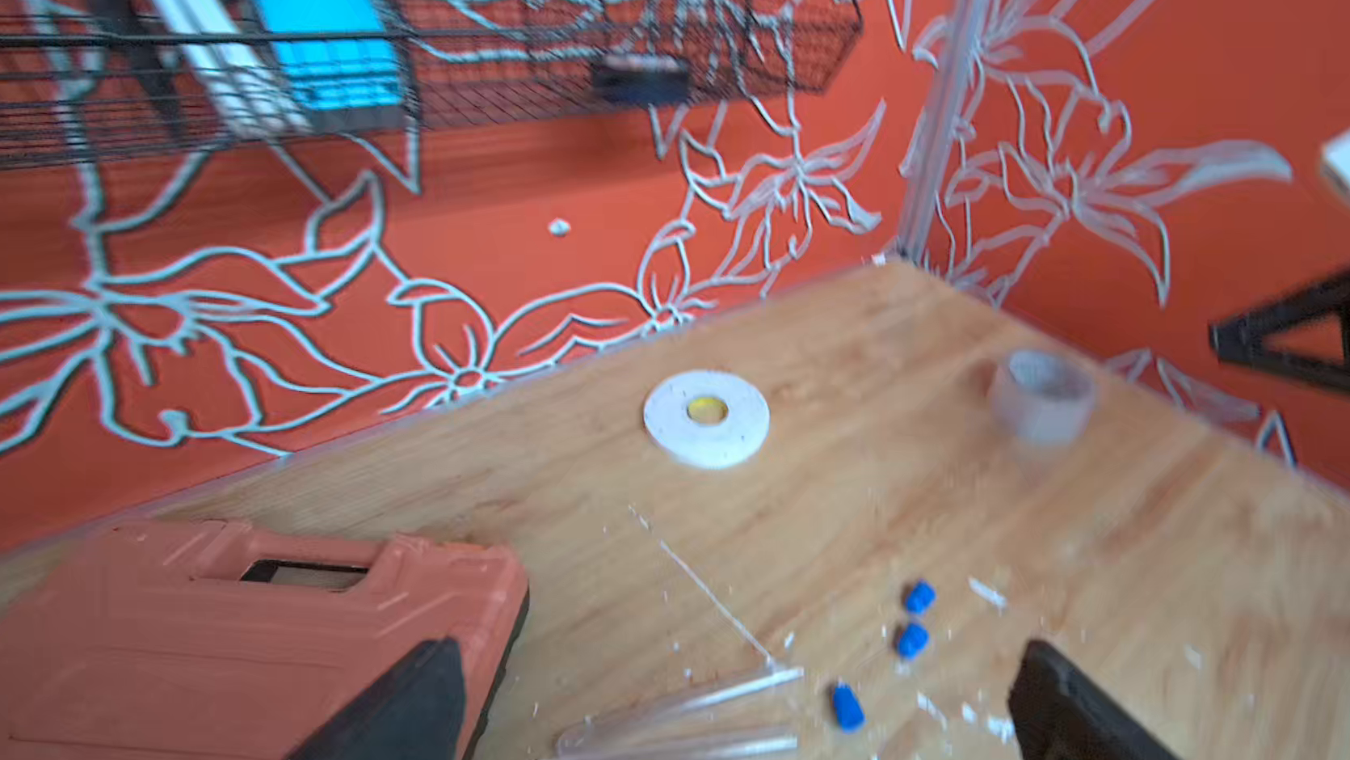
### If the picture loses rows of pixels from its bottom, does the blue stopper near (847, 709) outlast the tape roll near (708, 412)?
no

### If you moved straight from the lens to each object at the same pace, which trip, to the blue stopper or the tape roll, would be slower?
the tape roll

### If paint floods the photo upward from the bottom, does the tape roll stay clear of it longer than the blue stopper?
yes

